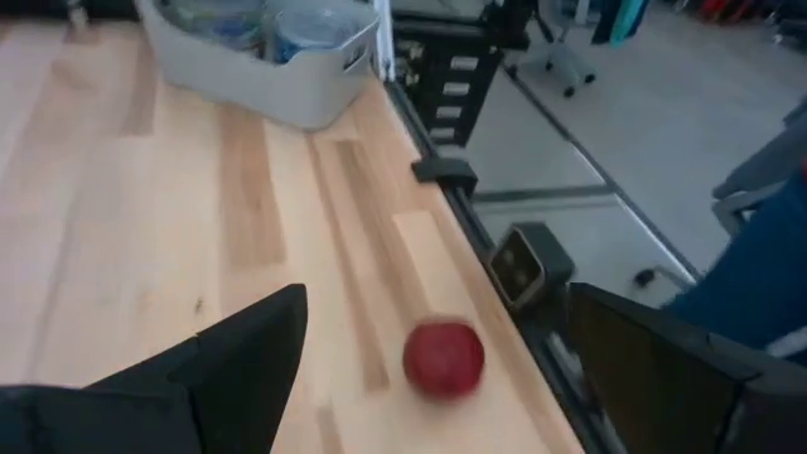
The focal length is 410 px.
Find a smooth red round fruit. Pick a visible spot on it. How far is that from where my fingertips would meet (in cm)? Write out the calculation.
Where the fingertips would meet: at (443, 302), depth ≈ 11.0 cm
Smooth red round fruit: at (444, 351), depth ≈ 21.9 cm
Forward = object depth − fingertip depth = 21.9 − 11.0 = 10.9 cm
Right of the fingertips ≈ 1.1 cm
Down from the fingertips ≈ 4.5 cm
Total distance = √(forward² + right² + down²) = √(10.9² + 1.1² + 4.5²) = 11.8 cm
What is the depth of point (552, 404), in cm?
25.4
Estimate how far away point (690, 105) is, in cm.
286.1
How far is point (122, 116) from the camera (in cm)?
34.8
